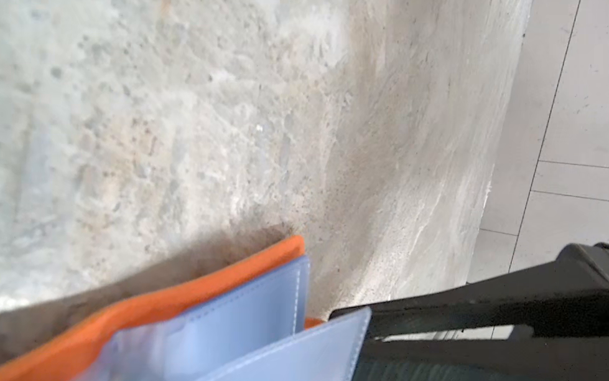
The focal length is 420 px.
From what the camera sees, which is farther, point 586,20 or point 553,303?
point 586,20

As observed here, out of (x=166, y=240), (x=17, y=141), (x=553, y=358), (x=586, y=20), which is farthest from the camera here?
(x=586, y=20)

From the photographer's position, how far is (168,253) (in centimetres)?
8.5

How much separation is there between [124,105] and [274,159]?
0.167 feet

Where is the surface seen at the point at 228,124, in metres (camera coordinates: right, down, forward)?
(-0.018, -0.014, 0.097)

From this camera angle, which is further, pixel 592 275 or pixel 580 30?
pixel 580 30

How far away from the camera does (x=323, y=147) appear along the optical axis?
14.3cm

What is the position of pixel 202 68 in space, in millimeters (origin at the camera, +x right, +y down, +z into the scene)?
(-22, -23, 88)

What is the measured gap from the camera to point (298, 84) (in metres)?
0.123

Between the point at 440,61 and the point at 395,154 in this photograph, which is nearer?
the point at 395,154

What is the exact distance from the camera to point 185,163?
0.086 metres

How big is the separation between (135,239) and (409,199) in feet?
0.657

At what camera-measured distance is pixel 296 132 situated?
0.126 meters

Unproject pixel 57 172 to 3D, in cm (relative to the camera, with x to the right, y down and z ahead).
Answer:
(-3.9, -0.3, 6.1)

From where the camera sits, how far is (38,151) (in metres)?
0.059

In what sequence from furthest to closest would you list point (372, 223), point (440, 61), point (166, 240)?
point (440, 61)
point (372, 223)
point (166, 240)

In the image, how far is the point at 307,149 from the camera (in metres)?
0.133

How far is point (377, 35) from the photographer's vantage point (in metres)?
0.167

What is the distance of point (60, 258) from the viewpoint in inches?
2.47

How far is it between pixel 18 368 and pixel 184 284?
1.40 inches

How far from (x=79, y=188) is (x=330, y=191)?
10.0 centimetres

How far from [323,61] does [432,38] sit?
0.119 metres

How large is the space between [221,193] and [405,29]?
13.0 cm
